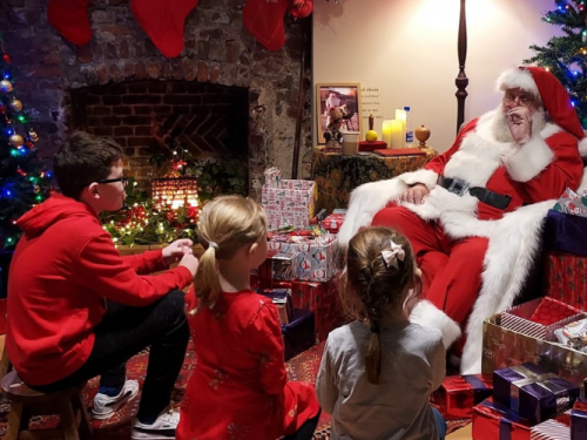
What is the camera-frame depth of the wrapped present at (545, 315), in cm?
248.8
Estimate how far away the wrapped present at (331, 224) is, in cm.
328.7
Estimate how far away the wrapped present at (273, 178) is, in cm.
350.2
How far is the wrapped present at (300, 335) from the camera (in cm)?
285.5
